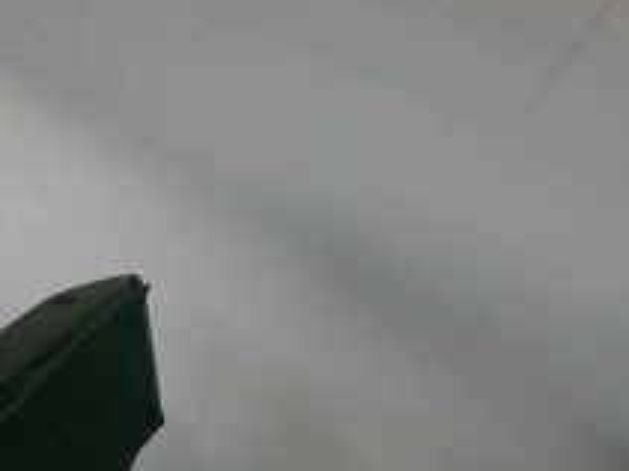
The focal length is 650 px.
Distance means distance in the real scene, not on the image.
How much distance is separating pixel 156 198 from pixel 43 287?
0.095 feet

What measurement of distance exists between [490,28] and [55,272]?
0.123m

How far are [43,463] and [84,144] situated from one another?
10.5cm

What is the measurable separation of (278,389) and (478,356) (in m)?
0.037

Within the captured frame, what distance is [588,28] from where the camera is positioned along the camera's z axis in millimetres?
171

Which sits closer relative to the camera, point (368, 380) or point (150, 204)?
point (368, 380)

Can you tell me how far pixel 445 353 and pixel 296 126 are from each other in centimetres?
6.8

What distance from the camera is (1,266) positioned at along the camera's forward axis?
0.142 meters

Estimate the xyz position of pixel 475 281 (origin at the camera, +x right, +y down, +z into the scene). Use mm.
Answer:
(33, 9, 128)

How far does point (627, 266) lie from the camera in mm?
126

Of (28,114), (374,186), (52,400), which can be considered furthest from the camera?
(28,114)

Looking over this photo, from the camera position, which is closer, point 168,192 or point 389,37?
point 168,192

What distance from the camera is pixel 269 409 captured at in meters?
0.117

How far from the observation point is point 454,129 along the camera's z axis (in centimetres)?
15.3

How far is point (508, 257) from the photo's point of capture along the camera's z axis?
0.130m

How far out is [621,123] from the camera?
149 mm

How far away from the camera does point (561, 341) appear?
11.8 cm

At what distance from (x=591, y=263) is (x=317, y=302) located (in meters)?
0.057

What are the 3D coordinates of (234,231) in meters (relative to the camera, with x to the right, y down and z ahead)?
(-0.016, -0.001, 0.142)

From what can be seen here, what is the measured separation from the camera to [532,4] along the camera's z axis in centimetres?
17.9

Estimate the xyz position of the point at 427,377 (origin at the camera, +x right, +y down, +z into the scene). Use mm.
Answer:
(21, 26, 117)

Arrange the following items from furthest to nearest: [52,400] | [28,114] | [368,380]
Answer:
1. [28,114]
2. [368,380]
3. [52,400]
